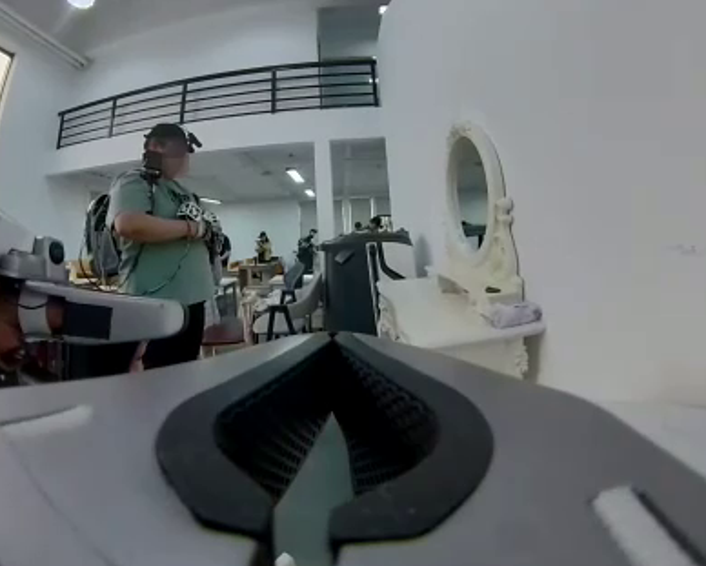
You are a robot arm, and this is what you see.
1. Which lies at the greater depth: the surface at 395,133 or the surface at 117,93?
The surface at 117,93
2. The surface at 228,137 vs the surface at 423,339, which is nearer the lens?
The surface at 423,339
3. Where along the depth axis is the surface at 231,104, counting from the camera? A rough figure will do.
3.2 m
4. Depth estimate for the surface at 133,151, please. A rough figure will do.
3.3 m
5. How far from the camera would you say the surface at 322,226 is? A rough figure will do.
3.6 m
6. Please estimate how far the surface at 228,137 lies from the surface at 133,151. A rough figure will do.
1.8 m
